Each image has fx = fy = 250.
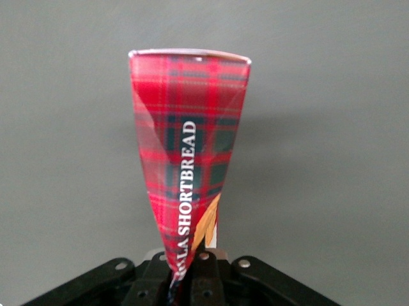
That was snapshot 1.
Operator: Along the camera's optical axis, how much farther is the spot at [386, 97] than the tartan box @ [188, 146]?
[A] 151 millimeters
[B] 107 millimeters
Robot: A
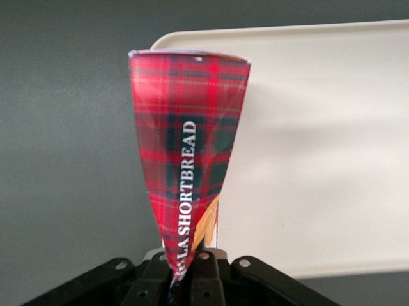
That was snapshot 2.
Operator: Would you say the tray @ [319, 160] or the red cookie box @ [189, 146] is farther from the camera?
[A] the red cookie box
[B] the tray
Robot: B
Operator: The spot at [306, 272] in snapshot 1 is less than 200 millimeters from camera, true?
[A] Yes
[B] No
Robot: B
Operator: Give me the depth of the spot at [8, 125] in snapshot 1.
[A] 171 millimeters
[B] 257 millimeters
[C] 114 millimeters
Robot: B
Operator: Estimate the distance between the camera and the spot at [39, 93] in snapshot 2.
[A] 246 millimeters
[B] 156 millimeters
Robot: A
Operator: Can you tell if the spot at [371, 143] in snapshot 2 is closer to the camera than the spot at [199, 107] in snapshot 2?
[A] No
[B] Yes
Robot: A
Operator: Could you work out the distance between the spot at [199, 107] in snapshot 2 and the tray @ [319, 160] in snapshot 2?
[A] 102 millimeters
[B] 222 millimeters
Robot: B
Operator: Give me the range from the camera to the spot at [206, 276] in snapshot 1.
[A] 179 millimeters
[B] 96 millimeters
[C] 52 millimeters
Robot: B
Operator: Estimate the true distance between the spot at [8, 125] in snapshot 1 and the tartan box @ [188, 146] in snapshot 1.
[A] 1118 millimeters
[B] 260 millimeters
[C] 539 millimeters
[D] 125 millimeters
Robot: B
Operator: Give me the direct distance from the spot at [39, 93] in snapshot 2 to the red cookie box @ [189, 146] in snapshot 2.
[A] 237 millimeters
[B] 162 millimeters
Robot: A
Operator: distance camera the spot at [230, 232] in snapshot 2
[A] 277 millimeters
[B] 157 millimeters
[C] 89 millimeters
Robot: A
